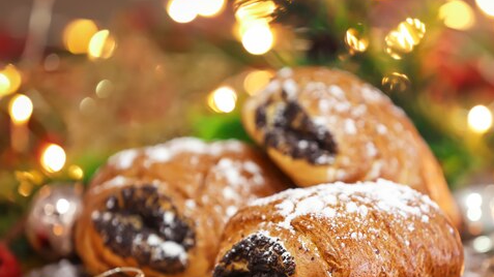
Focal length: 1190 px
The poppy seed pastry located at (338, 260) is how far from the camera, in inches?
Roughly 20.3 in.
